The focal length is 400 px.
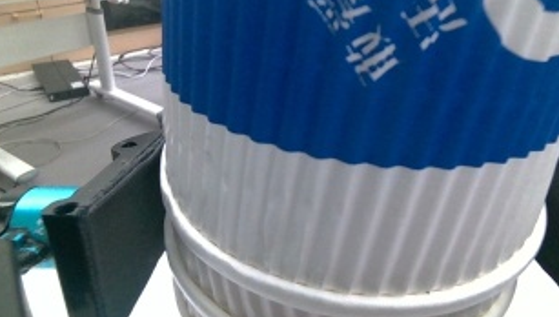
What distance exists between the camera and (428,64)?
36 millimetres

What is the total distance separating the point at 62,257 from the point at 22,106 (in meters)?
2.16

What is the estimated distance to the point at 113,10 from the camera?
7.676ft

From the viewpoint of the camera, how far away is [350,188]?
4.3 centimetres

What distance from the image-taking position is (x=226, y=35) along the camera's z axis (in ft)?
0.14

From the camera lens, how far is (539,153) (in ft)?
0.14

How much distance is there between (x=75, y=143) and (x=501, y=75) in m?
1.79

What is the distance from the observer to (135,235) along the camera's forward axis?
81mm

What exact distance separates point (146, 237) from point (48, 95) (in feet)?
7.15

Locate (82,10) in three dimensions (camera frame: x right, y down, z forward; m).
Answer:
(-0.859, -0.652, 1.760)

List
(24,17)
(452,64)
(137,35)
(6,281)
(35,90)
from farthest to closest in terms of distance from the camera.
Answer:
(137,35), (35,90), (24,17), (6,281), (452,64)

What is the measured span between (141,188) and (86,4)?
1900mm

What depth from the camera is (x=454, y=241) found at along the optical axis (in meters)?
0.04

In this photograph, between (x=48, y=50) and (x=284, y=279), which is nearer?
(x=284, y=279)

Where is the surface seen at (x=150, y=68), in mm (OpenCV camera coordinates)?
(-750, -527, 2338)

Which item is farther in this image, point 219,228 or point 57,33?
point 57,33

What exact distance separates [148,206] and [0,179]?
5.249 ft

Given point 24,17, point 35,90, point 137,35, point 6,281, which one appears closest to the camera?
point 6,281

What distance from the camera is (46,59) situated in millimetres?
2274

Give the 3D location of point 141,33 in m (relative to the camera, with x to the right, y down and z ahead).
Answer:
(-0.880, -0.799, 2.553)

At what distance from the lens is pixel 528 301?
0.981 feet

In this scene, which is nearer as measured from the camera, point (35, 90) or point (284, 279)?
point (284, 279)
